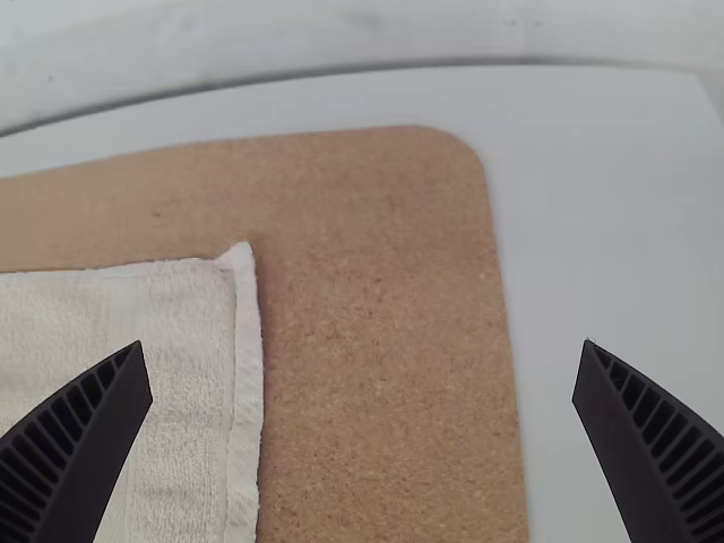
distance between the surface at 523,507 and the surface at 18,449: 8.1 inches
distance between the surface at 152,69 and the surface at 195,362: 21.1 inches
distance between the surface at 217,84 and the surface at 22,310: 19.0 inches
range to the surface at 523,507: 9.3 inches
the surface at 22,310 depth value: 12.2 inches
